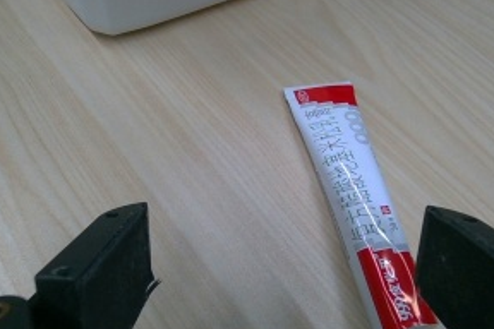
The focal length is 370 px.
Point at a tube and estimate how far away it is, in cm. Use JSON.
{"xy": [323, 105], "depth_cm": 17.2}
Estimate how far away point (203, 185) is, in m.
0.15
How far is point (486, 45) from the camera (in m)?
0.23
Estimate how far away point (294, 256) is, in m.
0.15
